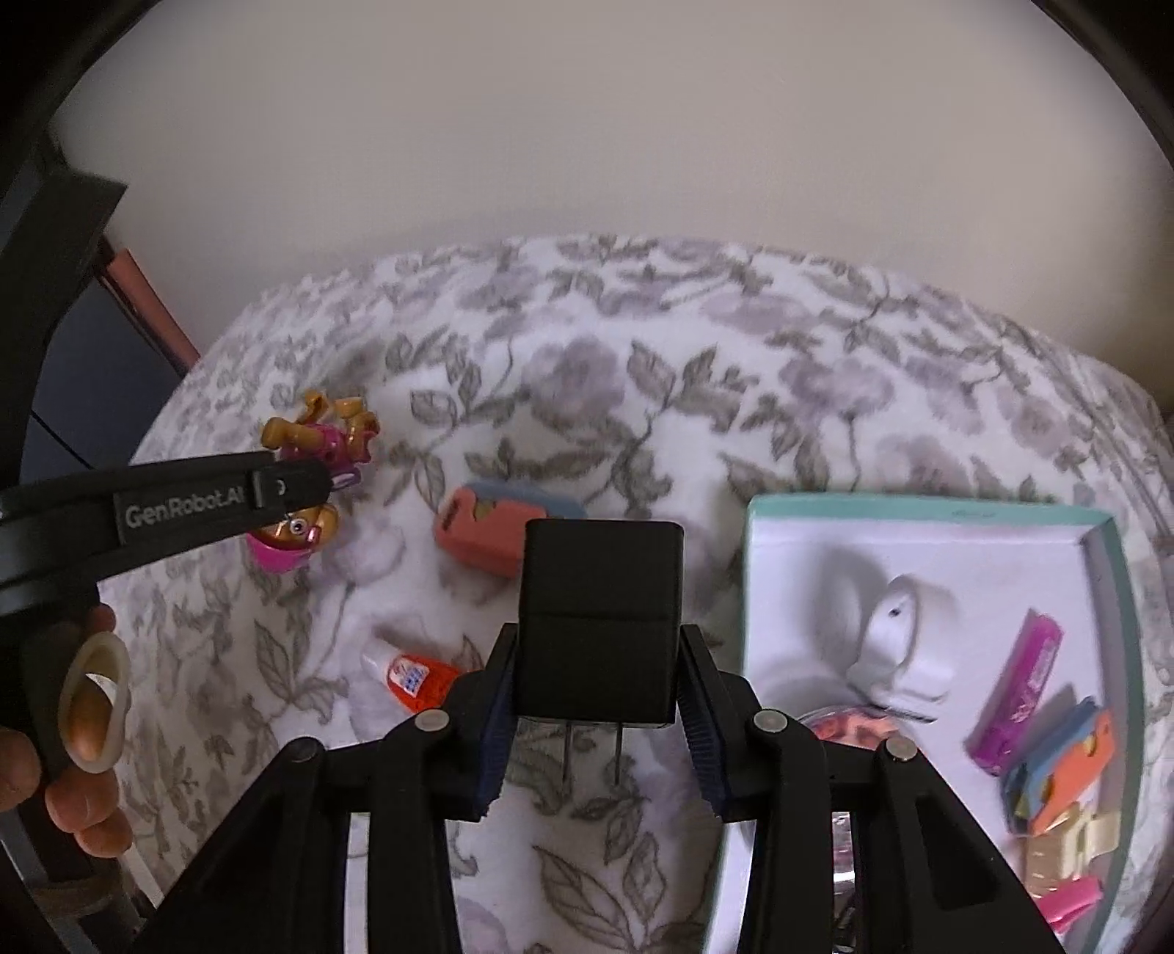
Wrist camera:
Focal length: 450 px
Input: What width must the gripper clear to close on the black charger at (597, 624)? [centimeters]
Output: I'd estimate 3.8 cm.
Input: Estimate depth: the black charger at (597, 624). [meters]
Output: It's roughly 0.103 m from the lens.
